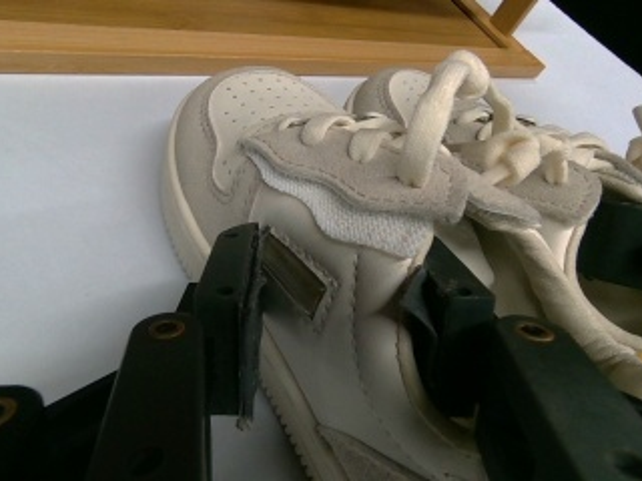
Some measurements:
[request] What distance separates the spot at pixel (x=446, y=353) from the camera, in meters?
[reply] The camera is 0.077 meters from the spot at pixel (x=446, y=353).
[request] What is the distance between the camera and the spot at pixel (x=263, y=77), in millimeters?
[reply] About 152 millimeters.
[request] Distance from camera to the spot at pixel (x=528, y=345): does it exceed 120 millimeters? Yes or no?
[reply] No
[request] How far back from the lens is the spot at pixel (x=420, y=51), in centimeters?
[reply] It's 26.8 centimeters away.
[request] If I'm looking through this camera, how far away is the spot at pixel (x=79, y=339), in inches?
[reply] I'd estimate 4.5 inches.
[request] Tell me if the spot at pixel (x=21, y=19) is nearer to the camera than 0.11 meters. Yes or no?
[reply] No
